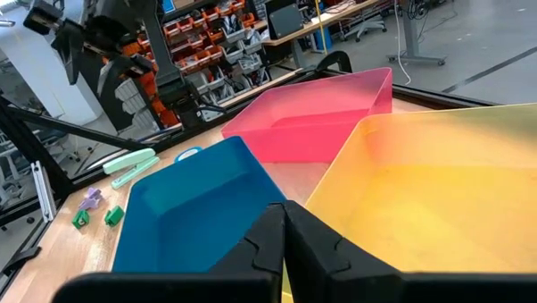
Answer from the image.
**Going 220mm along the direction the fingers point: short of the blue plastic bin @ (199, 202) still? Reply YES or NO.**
YES

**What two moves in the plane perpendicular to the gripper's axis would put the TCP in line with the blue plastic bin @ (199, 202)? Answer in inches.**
left: 3.8, then down: 6.6

